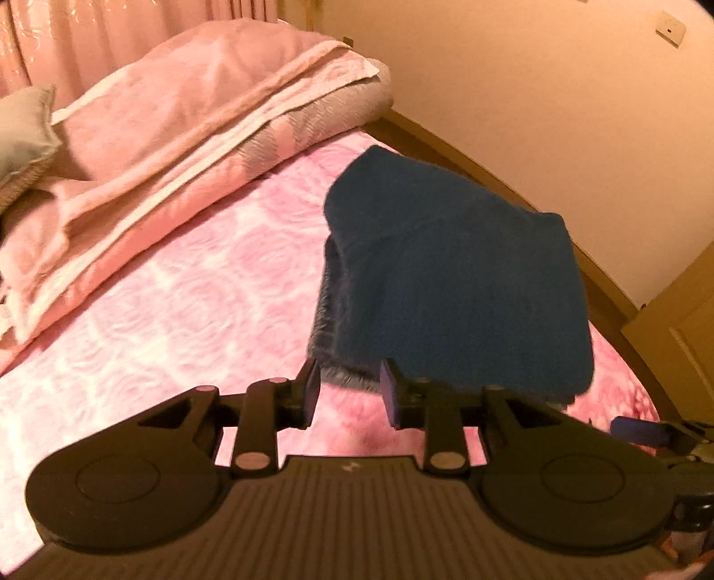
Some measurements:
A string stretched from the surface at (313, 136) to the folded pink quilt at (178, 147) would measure 0.224 m.
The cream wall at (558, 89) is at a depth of 0.819 m.
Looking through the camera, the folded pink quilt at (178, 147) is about 0.399 m away.
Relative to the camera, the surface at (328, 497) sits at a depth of 0.050 m.
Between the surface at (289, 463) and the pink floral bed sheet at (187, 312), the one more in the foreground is the surface at (289, 463).
